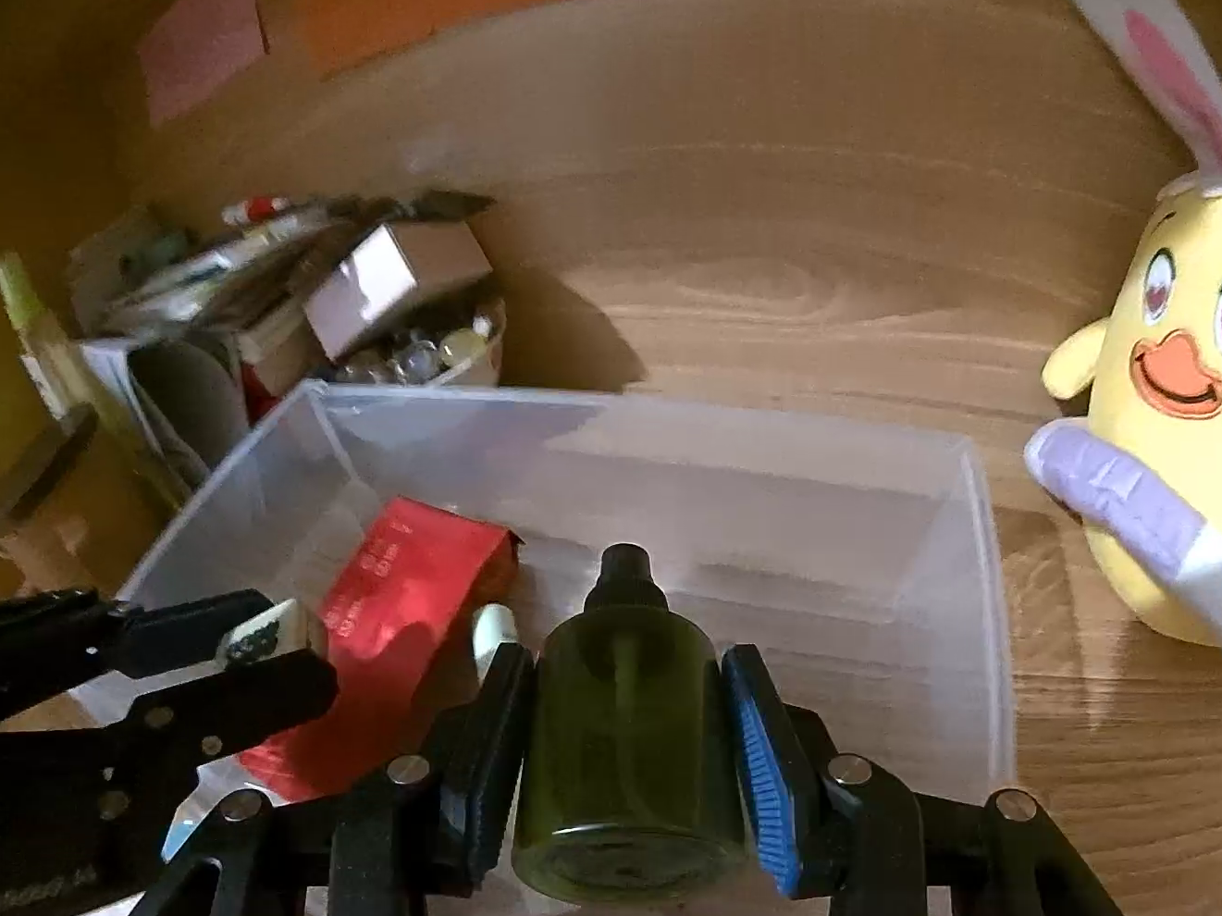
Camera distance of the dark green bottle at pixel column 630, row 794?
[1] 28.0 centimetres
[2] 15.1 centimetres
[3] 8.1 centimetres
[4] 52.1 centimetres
3
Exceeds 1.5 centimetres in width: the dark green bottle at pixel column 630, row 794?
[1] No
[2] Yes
2
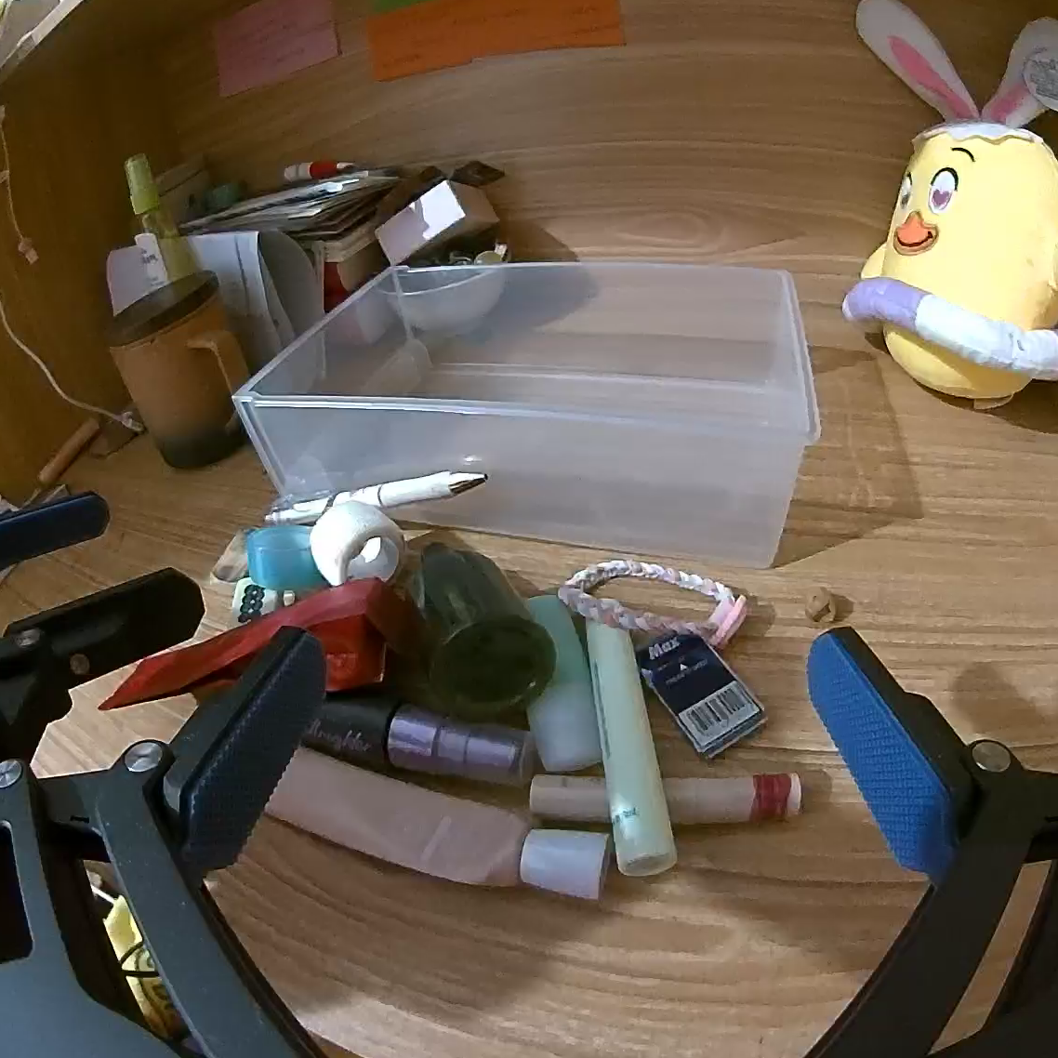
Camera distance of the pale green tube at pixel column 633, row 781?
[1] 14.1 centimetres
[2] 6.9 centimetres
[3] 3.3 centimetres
1
